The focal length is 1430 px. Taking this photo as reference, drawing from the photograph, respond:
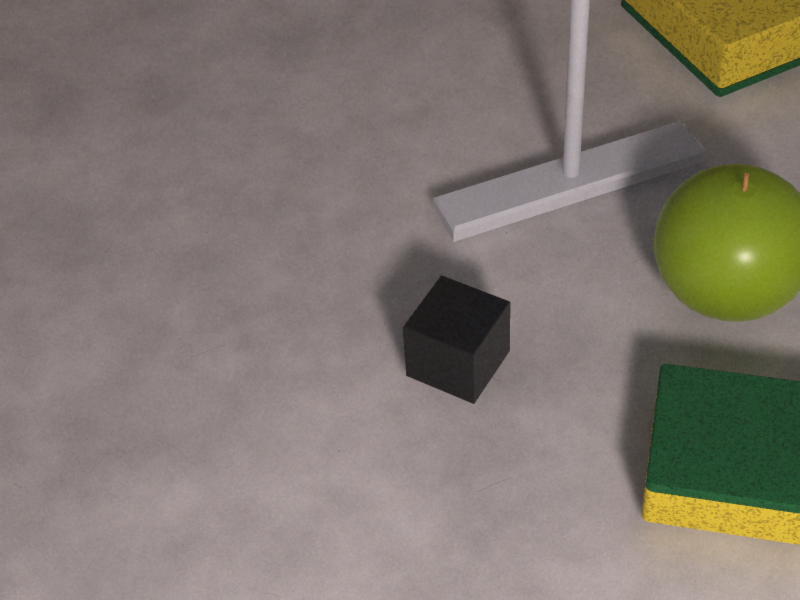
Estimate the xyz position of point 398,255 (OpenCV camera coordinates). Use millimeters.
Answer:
(-1, -25, 803)

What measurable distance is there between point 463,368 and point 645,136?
0.705 feet

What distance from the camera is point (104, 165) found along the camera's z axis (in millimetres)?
866

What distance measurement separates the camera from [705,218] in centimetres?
71.2

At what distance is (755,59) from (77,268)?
1.387 ft

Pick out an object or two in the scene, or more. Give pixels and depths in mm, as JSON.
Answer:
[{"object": "cube", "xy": [457, 338], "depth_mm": 708}]

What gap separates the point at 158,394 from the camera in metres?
0.745

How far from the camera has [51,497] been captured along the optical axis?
705mm

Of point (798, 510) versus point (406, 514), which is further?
point (406, 514)

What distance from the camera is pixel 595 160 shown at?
830mm

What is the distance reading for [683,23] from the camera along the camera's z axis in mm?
881

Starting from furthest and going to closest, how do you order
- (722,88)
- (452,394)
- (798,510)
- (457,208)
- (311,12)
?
1. (311,12)
2. (722,88)
3. (457,208)
4. (452,394)
5. (798,510)

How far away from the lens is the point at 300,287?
791 mm

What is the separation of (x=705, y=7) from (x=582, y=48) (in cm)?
16.0

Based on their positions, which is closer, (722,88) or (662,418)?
(662,418)

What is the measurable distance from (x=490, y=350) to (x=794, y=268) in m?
0.157

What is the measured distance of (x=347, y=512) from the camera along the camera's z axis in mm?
690

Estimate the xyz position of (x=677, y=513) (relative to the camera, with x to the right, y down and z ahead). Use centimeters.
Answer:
(12.9, 9.9, 66.6)
